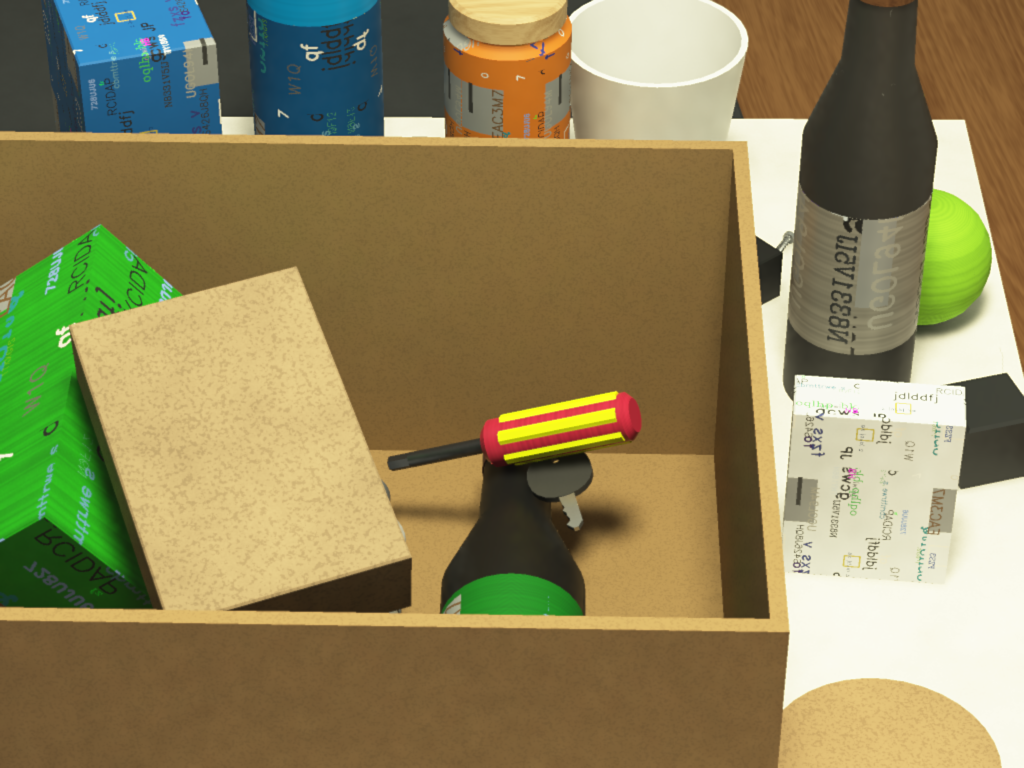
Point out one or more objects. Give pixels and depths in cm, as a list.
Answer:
- cube (992, 431): 124.0 cm
- screwdriver (541, 433): 117.3 cm

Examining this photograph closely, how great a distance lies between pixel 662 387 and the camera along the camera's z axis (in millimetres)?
1249

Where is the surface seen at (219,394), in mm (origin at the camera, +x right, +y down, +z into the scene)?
(-109, 4, 1036)

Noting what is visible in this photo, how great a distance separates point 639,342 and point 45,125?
1.382 feet

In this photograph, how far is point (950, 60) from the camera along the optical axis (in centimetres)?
321.7

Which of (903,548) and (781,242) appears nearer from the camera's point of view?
(903,548)

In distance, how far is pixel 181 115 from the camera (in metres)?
1.229

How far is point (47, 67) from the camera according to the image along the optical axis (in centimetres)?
154.1

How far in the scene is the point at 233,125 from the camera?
149.2 cm

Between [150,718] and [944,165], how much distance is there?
25.62 inches

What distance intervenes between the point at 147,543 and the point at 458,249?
260mm

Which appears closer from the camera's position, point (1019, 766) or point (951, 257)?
point (1019, 766)

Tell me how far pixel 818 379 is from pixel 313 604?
27.9cm

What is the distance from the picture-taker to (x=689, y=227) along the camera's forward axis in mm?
1194

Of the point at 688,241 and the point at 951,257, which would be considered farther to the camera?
the point at 951,257

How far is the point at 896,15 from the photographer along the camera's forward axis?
1.179 meters

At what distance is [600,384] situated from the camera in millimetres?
1248

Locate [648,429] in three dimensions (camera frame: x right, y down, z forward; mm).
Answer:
(62, 21, 1264)
